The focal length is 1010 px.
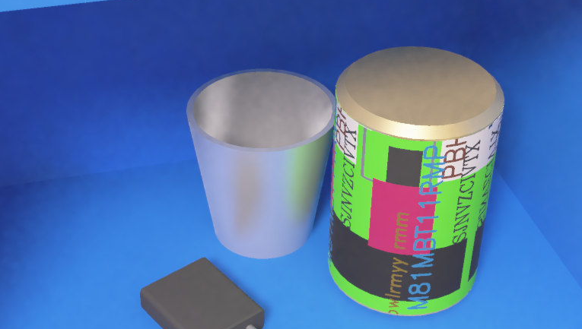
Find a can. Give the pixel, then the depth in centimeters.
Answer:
(411, 178), 42.7 centimeters

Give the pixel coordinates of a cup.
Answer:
(262, 181)

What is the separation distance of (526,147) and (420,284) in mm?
116

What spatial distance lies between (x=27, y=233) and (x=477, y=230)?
9.18 inches

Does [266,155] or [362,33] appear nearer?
[266,155]

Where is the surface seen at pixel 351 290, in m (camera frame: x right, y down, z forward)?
(0.029, 0.060, 0.481)

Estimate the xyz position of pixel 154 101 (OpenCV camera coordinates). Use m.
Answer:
(-0.075, -0.035, 0.553)

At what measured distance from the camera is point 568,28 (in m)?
0.47

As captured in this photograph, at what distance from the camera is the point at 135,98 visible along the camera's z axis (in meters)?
0.55

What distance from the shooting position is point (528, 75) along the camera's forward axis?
1.708 feet

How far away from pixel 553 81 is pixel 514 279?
0.10 metres

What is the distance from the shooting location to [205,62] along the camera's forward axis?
21.52 inches

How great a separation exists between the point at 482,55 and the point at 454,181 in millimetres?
162

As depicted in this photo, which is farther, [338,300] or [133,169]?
[133,169]

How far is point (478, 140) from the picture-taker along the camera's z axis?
42.5 cm

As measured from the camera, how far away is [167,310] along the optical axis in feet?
1.52

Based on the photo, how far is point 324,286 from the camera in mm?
497

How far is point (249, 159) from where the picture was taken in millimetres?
464

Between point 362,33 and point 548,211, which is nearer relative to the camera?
point 548,211
